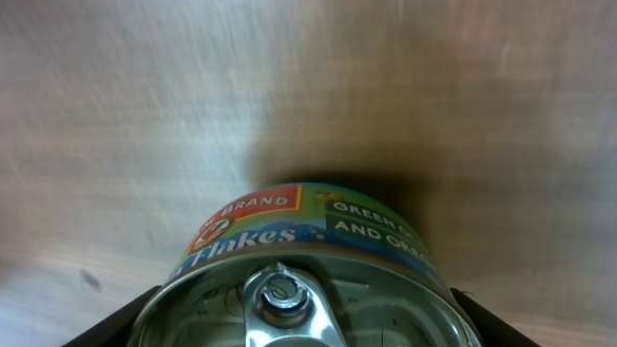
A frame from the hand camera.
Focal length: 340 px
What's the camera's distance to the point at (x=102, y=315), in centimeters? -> The depth is 23.6 centimeters.
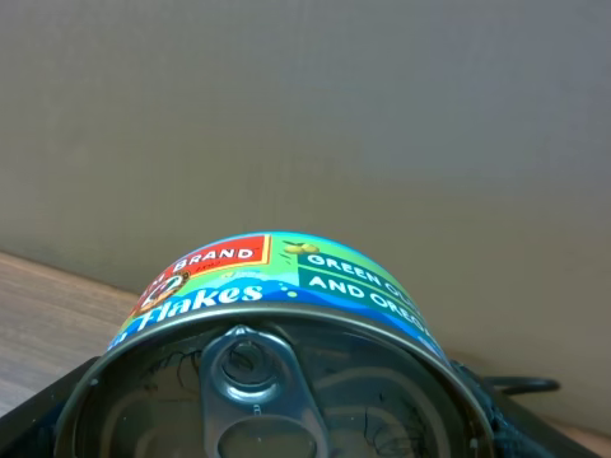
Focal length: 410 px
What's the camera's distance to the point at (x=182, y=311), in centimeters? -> The depth is 6.3 centimeters.
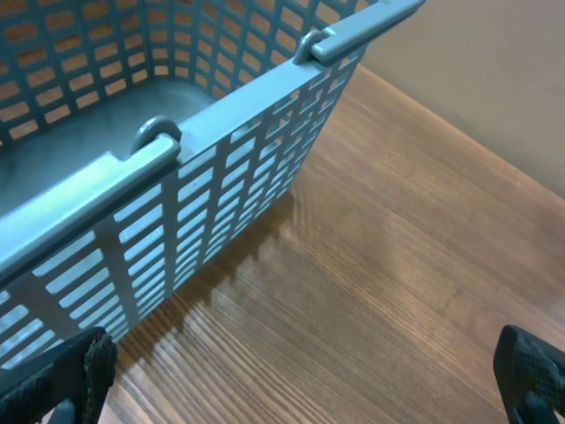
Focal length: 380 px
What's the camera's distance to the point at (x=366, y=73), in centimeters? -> The depth is 66.7 centimeters.
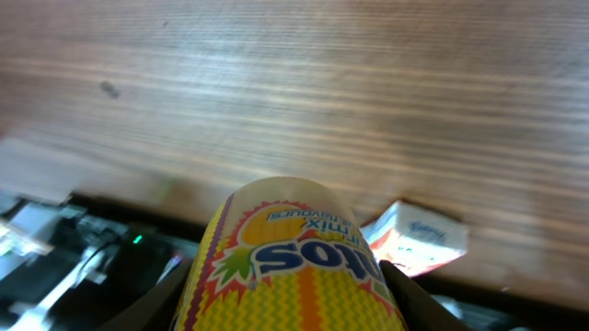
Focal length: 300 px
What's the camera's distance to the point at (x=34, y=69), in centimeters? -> The depth is 21.3 centimeters.
